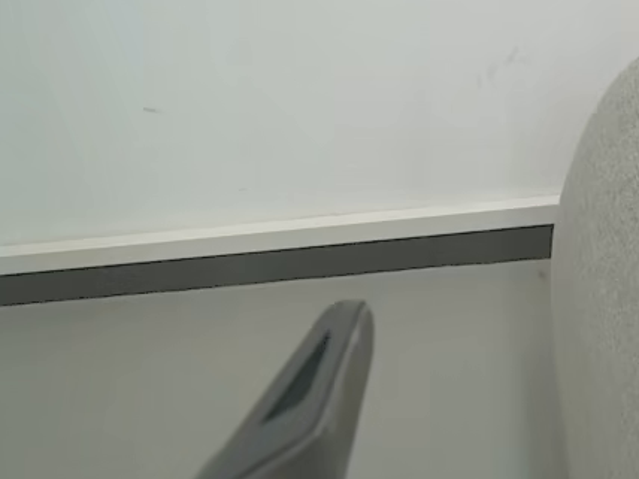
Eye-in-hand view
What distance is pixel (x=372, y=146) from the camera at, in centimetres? Pixel (x=372, y=146) lies at roughly 63.0 centimetres from the camera.
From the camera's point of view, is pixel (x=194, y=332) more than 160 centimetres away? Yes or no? No
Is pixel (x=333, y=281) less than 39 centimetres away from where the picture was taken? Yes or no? No
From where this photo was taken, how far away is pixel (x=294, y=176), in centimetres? Looking through the camera, pixel (x=294, y=176) is about 66.1 centimetres away.
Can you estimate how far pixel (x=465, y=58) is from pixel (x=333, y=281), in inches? Between pixel (x=333, y=281) and pixel (x=465, y=58), the distance is 9.7 inches.
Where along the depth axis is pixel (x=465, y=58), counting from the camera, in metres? Looking through the camera, pixel (x=465, y=58) is about 0.565 metres away.
